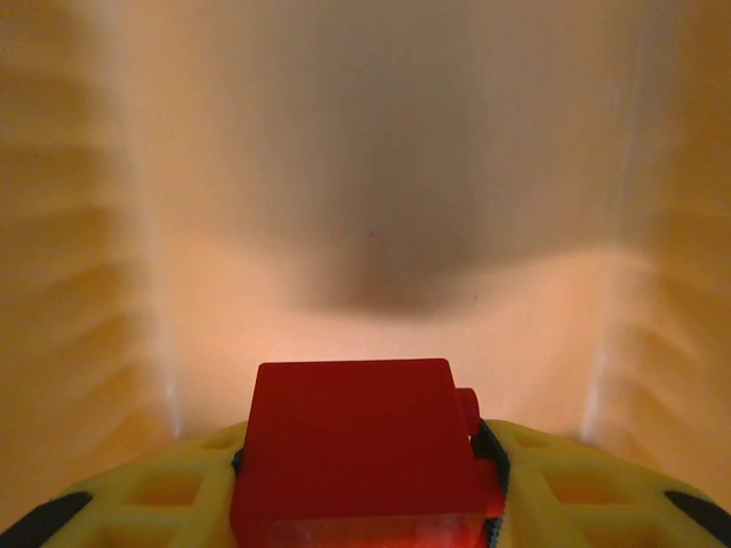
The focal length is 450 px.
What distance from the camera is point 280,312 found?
12.8 cm

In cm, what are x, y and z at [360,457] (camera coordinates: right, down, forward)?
(-0.1, 2.9, 7.3)

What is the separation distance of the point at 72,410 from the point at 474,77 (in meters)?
0.129

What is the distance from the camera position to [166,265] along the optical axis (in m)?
0.127

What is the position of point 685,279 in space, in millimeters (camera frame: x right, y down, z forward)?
(69, 0, 96)

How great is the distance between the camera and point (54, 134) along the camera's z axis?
0.102 meters

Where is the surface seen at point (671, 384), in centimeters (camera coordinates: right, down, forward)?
(6.8, 2.4, 9.9)

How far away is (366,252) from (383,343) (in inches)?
1.06

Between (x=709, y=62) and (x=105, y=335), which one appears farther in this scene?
(x=105, y=335)

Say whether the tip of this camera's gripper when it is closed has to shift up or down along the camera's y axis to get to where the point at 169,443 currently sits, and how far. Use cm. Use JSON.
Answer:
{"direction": "down", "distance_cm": 1.9}

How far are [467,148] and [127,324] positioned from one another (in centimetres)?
10.5

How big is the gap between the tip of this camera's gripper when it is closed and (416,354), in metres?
0.040

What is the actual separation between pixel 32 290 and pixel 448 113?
0.342ft

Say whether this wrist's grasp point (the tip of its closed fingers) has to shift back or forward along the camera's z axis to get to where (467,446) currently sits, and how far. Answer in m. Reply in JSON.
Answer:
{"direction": "back", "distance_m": 0.019}

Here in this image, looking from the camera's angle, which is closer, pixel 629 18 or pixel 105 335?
pixel 629 18

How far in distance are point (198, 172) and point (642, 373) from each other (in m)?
0.123

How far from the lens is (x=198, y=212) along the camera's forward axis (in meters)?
0.121

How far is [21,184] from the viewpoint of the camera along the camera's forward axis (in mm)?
95

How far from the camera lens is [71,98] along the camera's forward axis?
10.5 centimetres

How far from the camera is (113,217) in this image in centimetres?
11.9

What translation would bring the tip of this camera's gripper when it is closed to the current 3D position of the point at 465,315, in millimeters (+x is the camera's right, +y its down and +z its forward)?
(26, -24, 31)

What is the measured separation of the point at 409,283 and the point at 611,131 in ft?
0.201

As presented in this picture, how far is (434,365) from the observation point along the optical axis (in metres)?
0.089

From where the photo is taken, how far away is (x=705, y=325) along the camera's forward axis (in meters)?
0.091
